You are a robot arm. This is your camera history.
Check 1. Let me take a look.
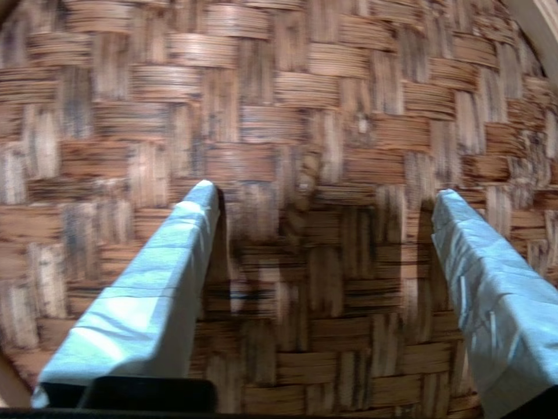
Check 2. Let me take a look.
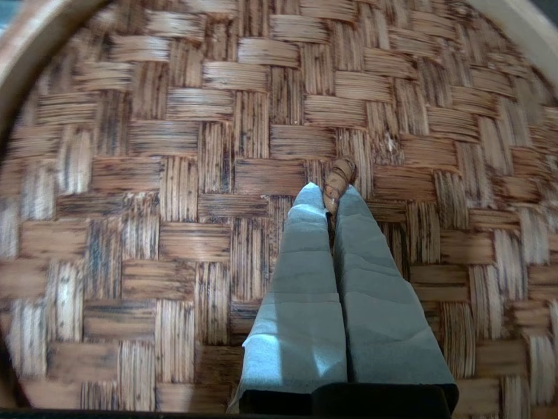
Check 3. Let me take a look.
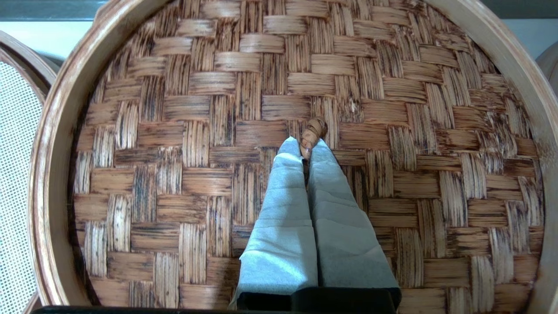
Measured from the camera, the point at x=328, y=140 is 14.3 cm away.
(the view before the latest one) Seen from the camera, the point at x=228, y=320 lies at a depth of 14.0 cm.
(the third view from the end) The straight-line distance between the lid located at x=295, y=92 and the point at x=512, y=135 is 9.7 cm.
